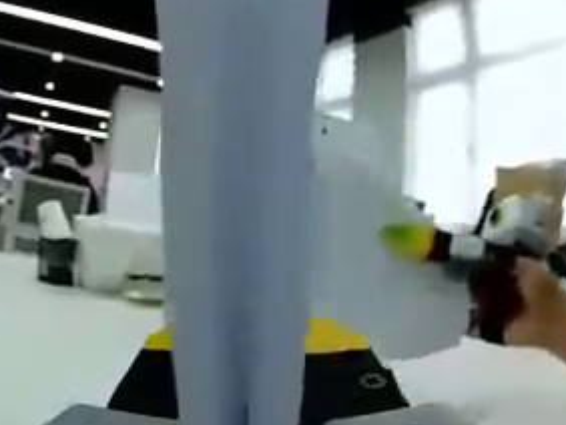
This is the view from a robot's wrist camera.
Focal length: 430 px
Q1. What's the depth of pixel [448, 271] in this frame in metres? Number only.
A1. 0.39

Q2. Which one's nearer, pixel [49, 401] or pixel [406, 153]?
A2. pixel [49, 401]

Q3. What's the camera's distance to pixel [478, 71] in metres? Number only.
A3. 2.60

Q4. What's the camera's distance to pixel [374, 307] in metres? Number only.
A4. 0.39

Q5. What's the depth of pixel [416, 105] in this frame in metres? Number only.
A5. 3.07

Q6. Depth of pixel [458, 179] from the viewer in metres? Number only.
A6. 2.71

